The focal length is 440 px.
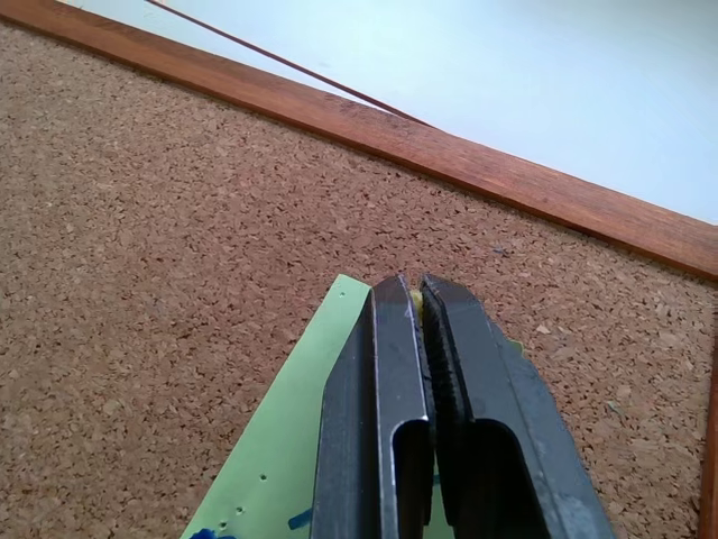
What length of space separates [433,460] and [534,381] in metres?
0.019

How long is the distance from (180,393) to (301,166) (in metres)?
0.076

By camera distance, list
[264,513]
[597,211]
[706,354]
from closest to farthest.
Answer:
[264,513] → [706,354] → [597,211]

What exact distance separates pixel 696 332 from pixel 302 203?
0.366 feet

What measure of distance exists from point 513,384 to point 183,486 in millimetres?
71

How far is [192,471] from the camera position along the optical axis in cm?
9.3

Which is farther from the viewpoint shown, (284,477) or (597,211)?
(597,211)

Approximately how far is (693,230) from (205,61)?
17.3 cm

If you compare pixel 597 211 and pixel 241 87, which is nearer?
pixel 597 211

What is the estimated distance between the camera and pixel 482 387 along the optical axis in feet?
0.206

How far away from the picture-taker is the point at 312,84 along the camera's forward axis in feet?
0.576

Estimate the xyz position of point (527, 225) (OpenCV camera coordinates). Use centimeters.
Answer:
(5.1, -1.3, 13.0)

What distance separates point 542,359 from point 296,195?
0.268ft

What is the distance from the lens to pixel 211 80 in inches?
6.25

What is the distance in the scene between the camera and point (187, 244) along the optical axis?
12.3cm

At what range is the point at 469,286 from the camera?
0.388ft

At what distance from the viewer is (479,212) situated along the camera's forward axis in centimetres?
13.2

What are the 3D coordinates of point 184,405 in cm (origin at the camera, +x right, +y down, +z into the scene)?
(-3.9, 3.1, 10.1)

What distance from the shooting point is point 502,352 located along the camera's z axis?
0.230ft

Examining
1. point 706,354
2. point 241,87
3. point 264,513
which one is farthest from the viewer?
point 241,87

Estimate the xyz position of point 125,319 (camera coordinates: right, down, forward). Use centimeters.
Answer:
(-5.8, 1.3, 11.1)

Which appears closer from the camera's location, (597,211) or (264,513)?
(264,513)

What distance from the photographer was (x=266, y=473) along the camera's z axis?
93 mm
